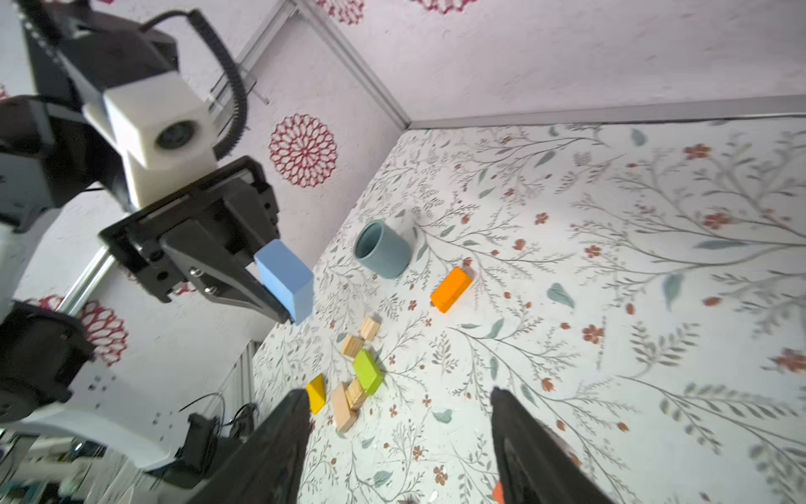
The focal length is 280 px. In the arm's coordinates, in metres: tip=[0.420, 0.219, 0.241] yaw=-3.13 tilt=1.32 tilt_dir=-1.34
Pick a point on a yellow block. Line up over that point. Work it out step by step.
Yellow block: at (317, 394)
Going straight down, the gripper lands at: (586, 477)
Offset right in the image ≈ -0.356 m
Offset up in the image ≈ 0.129 m
Image right, in the arm's axes = (cos(yaw), sin(yaw)) = (cos(-3.13), sin(-3.13)) = (-1.000, -0.012)
Image up, in the arm's axes = (-sin(yaw), cos(yaw)) = (0.012, -1.000)
Move = offset right * image right + offset up * image up = -0.356 * (-1.000, -0.012) + 0.129 * (0.012, -1.000) = (0.358, -0.125) m
Goal = tip + move = (0.420, 0.219) + (0.358, -0.125) = (0.778, 0.094) m
Distance to move = sqrt(0.358^2 + (-0.125)^2) = 0.379 m
Already lined up (within 0.02 m)? 0.379 >= 0.02, so no
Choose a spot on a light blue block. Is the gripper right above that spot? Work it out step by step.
Light blue block: at (286, 277)
Going straight down, the gripper lands at: (586, 477)
Offset right in the image ≈ -0.050 m
Offset up in the image ≈ 0.060 m
Image right, in the arm's axes = (cos(yaw), sin(yaw)) = (cos(-3.13), sin(-3.13)) = (-1.000, -0.012)
Image up, in the arm's axes = (-sin(yaw), cos(yaw)) = (0.012, -1.000)
Move = offset right * image right + offset up * image up = -0.050 * (-1.000, -0.012) + 0.060 * (0.012, -1.000) = (0.051, -0.059) m
Goal = tip + move = (0.420, 0.219) + (0.051, -0.059) = (0.471, 0.160) m
Distance to move = sqrt(0.051^2 + (-0.059)^2) = 0.078 m
Lined up (within 0.02 m)? 0.078 >= 0.02, so no
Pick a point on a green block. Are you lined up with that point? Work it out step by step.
Green block: at (367, 373)
Going straight down, the gripper lands at: (586, 477)
Offset right in the image ≈ -0.237 m
Offset up in the image ≈ 0.130 m
Image right, in the arm's axes = (cos(yaw), sin(yaw)) = (cos(-3.13), sin(-3.13)) = (-1.000, -0.012)
Image up, in the arm's axes = (-sin(yaw), cos(yaw)) = (0.012, -1.000)
Move = offset right * image right + offset up * image up = -0.237 * (-1.000, -0.012) + 0.130 * (0.012, -1.000) = (0.239, -0.127) m
Goal = tip + move = (0.420, 0.219) + (0.239, -0.127) = (0.659, 0.092) m
Distance to move = sqrt(0.239^2 + (-0.127)^2) = 0.271 m
Lined up (within 0.02 m)? 0.271 >= 0.02, so no
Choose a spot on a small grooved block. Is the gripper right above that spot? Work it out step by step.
Small grooved block: at (457, 282)
Going straight down, the gripper lands at: (586, 477)
Offset right in the image ≈ -0.069 m
Offset up in the image ≈ 0.199 m
Image right, in the arm's axes = (cos(yaw), sin(yaw)) = (cos(-3.13), sin(-3.13)) = (-1.000, -0.012)
Image up, in the arm's axes = (-sin(yaw), cos(yaw)) = (0.012, -1.000)
Move = offset right * image right + offset up * image up = -0.069 * (-1.000, -0.012) + 0.199 * (0.012, -1.000) = (0.071, -0.198) m
Goal = tip + move = (0.420, 0.219) + (0.071, -0.198) = (0.491, 0.021) m
Distance to move = sqrt(0.071^2 + (-0.198)^2) = 0.210 m
Lined up (within 0.02 m)? 0.210 >= 0.02, so no
